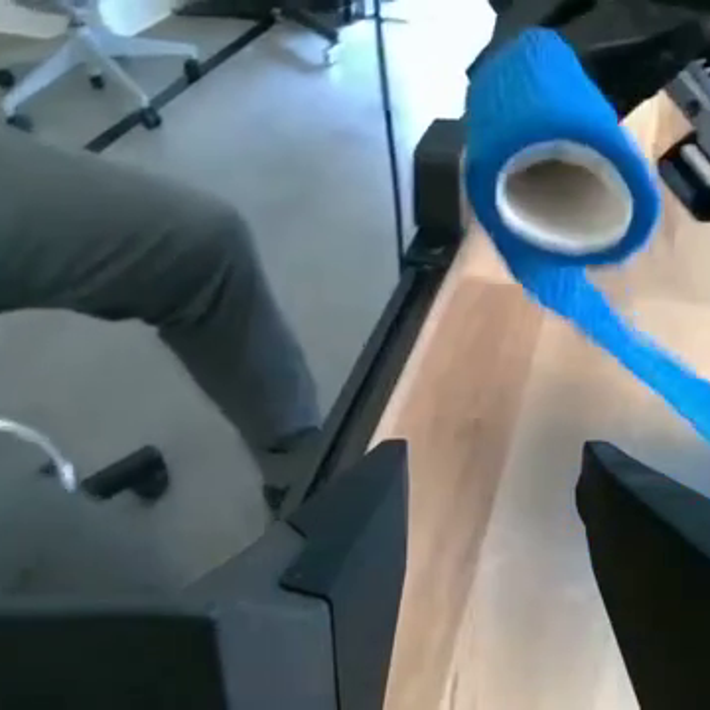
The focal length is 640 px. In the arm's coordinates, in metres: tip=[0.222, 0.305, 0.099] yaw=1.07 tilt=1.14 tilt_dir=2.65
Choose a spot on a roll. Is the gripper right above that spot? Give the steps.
Roll: at (555, 162)
Where the gripper would land: (479, 685)
Offset right in the picture ≈ 0.009 m
Offset up in the picture ≈ 0.037 m
Picture right, in the arm's axes = (cos(yaw), sin(yaw)) = (cos(1.07), sin(1.07)) = (0.480, 0.877)
Picture up, in the arm's axes = (-sin(yaw), cos(yaw)) = (-0.877, 0.480)
Move = offset right × picture right + offset up × picture up = 0.009 × (0.480, 0.877) + 0.037 × (-0.877, 0.480) = (-0.028, 0.026) m
Target = tip + move = (0.222, 0.305) + (-0.028, 0.026) = (0.194, 0.331) m
Distance to move = √((-0.028)² + 0.026²) = 0.038 m
Lined up (within 0.02 m)? 0.038 ≥ 0.02, so no
